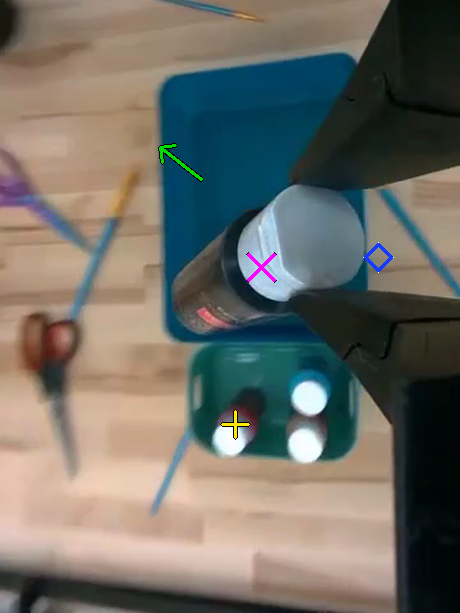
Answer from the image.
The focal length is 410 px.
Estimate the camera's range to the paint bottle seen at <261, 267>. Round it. 0.10 m
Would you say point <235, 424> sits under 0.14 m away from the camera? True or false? false
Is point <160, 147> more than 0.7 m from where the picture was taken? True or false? false
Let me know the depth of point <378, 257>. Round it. 0.41 m
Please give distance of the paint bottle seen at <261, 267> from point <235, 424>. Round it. 0.27 m
